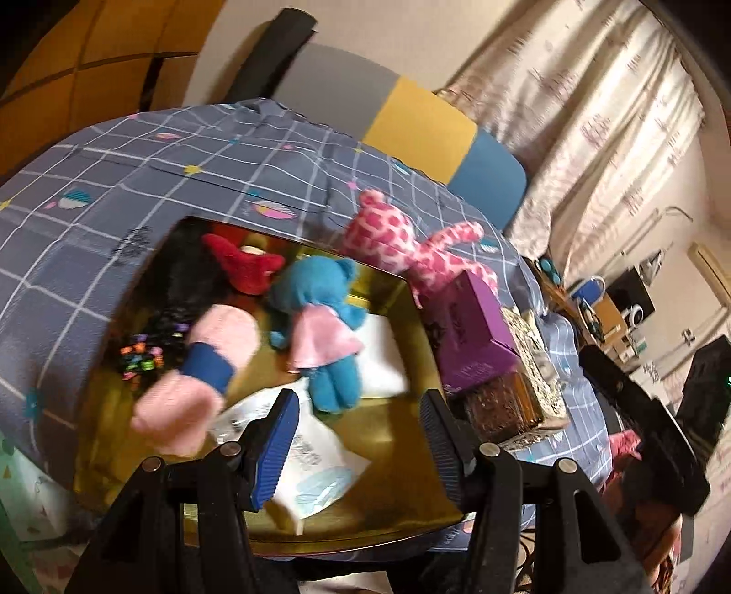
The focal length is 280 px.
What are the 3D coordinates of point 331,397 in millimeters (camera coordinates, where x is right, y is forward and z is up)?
(-23, 229, -66)

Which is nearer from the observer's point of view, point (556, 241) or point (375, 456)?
point (375, 456)

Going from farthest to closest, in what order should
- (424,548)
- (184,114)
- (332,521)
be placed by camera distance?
(184,114)
(424,548)
(332,521)

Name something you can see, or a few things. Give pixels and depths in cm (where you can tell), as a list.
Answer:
- pink spotted plush toy (402,246): 33.4 cm
- blue band (208,366)
- shiny gold tray (402,462): 24.0 cm
- purple carton (471,338): 24.3 cm
- pink dress (320,328): 24.3 cm
- red plush toy (245,267): 25.2 cm

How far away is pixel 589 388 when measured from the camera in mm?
695

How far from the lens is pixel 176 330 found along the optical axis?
18.2 cm

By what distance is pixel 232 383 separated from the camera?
0.21 meters

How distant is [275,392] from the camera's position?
0.20 m

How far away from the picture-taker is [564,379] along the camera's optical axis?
1.971ft

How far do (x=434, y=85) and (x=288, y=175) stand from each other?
0.98m

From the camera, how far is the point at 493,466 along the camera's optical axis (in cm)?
6.6

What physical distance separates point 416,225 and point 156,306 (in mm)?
629

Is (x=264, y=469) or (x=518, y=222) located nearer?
(x=264, y=469)

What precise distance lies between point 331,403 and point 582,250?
1874mm

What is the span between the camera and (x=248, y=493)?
0.06 m

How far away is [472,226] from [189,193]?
0.42 metres

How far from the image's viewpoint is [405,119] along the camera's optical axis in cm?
83.0

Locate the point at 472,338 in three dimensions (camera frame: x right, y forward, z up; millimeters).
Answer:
(103, 243, -17)
